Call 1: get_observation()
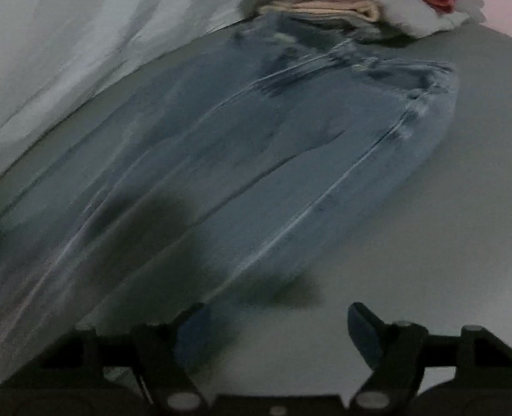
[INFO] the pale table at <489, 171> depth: 24.3 cm
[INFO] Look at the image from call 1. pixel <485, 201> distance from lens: 22.6 cm
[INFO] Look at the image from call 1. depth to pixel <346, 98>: 32.7 cm
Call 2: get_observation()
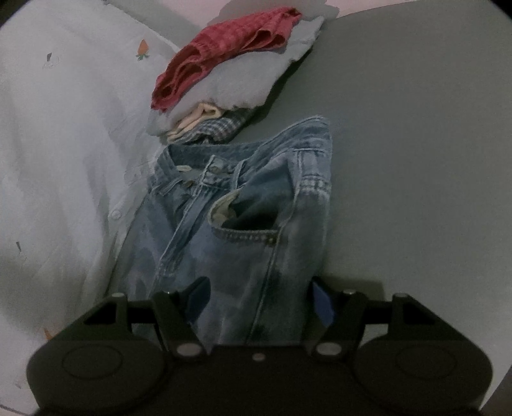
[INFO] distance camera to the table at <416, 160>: 13.3 cm
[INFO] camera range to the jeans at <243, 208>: 21.9 cm
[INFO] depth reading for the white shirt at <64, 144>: 39.2 cm
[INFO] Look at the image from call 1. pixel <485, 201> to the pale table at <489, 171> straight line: 4.0 cm
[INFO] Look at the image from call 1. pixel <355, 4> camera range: 39.5 cm
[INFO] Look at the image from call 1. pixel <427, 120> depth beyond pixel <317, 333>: 8.0 cm
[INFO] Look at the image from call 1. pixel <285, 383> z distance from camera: 18.7 cm
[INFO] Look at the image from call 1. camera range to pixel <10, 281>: 31.3 cm
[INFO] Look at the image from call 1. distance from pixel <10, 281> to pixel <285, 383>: 35.4 cm
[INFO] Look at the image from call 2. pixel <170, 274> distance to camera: 27.1 cm
